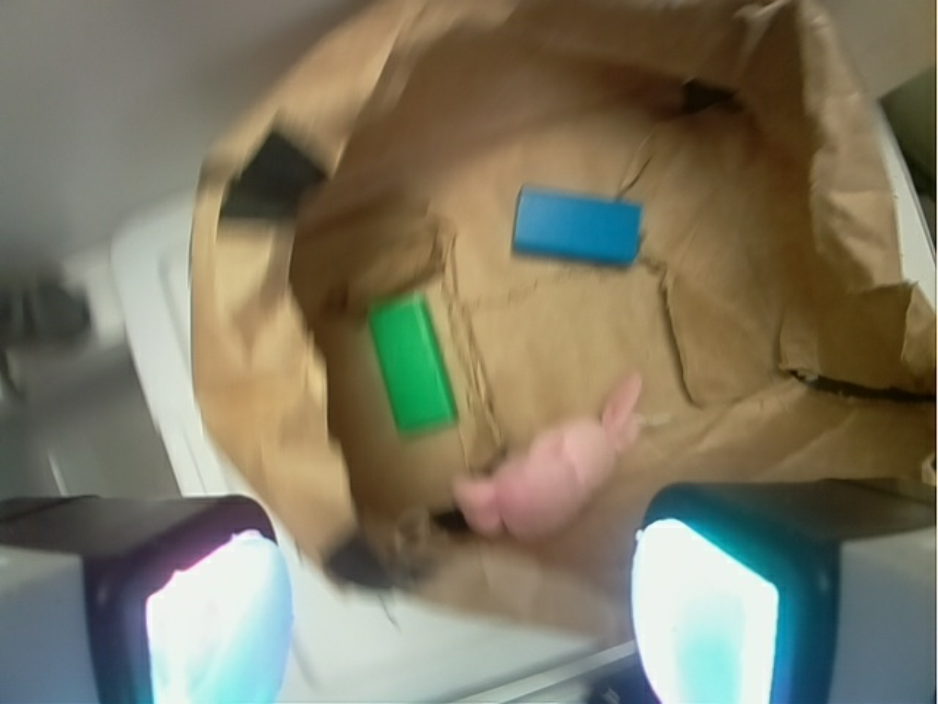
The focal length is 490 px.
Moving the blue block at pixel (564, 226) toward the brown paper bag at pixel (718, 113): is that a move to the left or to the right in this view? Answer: right
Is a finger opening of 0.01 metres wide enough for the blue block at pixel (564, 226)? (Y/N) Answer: N
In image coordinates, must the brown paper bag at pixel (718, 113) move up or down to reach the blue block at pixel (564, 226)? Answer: down
